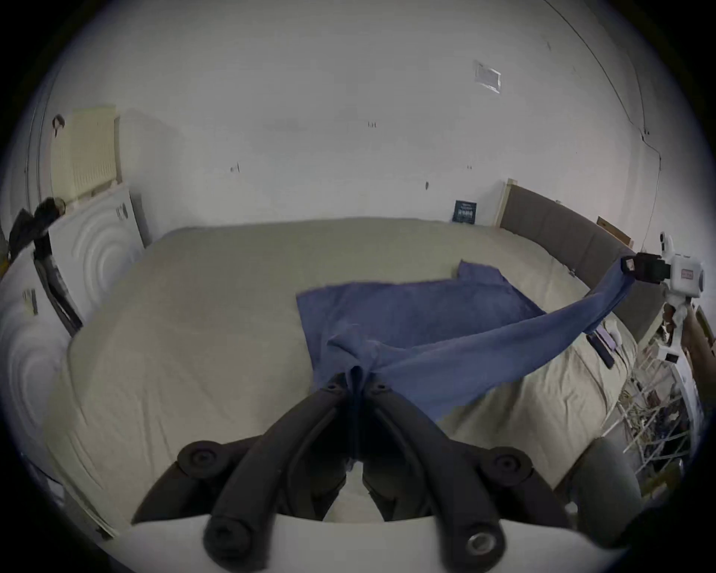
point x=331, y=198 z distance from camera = 97.8 centimetres
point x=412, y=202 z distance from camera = 107.6 centimetres
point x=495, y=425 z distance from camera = 24.2 centimetres
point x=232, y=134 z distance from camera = 68.5 centimetres
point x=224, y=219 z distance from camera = 90.8 centimetres
